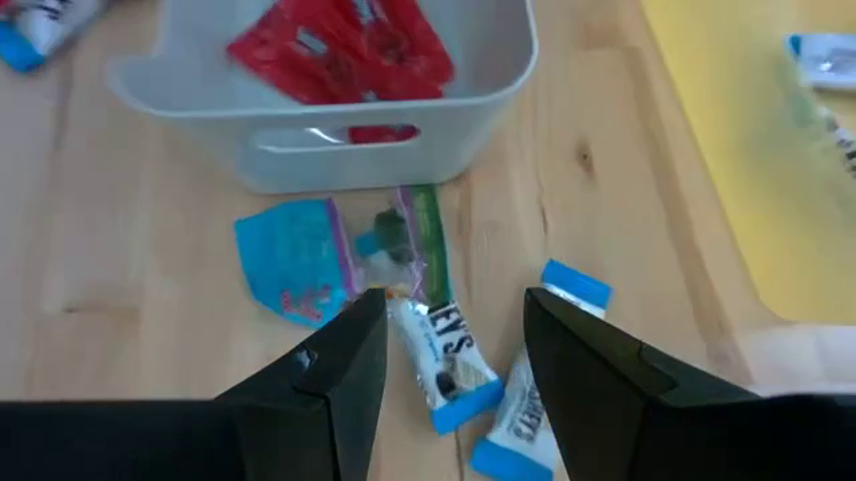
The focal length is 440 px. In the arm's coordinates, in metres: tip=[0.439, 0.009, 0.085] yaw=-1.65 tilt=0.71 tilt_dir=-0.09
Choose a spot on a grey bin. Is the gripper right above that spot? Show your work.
Grey bin: at (442, 112)
Spot straight below the gripper: (447, 344)
Gap right in the picture ≈ -0.005 m
Gap up in the picture ≈ 0.067 m
Picture right, in the arm's axes = (cos(yaw), sin(yaw)) = (cos(-1.65), sin(-1.65)) = (-0.079, -0.997)
Picture up, in the arm's axes = (-sin(yaw), cos(yaw)) = (0.997, -0.079)
Move = gap right × picture right + gap up × picture up = -0.005 × (-0.079, -0.997) + 0.067 × (0.997, -0.079) = (0.067, 0.000) m
Goal = tip + move = (0.439, 0.009) + (0.067, 0.000) = (0.506, 0.009) m
Length of the move = √(0.067² + 0.000²) = 0.067 m
Lined up (within 0.02 m)? 0.067 ≥ 0.02, so no
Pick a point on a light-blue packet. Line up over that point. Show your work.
Light-blue packet: at (296, 261)
Spot straight below the gripper: (447, 344)
Gap right in the picture ≈ -0.066 m
Gap up in the picture ≈ 0.035 m
Picture right, in the arm's axes = (cos(yaw), sin(yaw)) = (cos(-1.65), sin(-1.65)) = (-0.079, -0.997)
Picture up, in the arm's axes = (-sin(yaw), cos(yaw)) = (0.997, -0.079)
Move = gap right × picture right + gap up × picture up = -0.066 × (-0.079, -0.997) + 0.035 × (0.997, -0.079) = (0.040, 0.063) m
Goal = tip + move = (0.439, 0.009) + (0.040, 0.063) = (0.479, 0.072) m
Length of the move = √(0.040² + 0.063²) = 0.075 m
Lined up already (within 0.02 m)? 0.075 ≥ 0.02, so no
